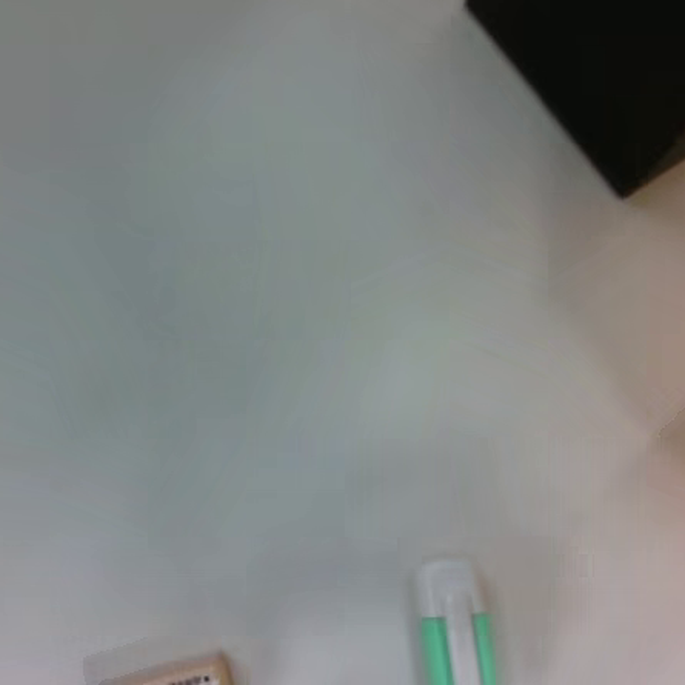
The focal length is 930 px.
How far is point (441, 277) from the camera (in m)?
0.240
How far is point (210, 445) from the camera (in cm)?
23.1
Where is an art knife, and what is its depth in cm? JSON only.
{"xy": [454, 633], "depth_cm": 21.0}
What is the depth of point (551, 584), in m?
0.221
